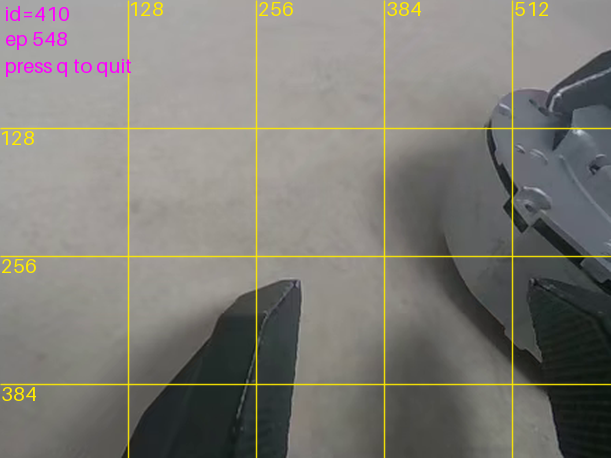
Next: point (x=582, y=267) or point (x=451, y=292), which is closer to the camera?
Point (x=582, y=267)
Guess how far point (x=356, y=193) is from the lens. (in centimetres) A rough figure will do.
15 centimeters
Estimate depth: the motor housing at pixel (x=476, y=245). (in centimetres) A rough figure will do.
11 centimeters
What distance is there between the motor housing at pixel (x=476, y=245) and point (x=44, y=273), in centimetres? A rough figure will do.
9 centimeters
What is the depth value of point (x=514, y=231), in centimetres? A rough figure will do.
10 centimeters
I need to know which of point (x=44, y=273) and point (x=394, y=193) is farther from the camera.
Point (x=394, y=193)
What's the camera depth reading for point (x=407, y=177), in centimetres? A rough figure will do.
16 centimeters
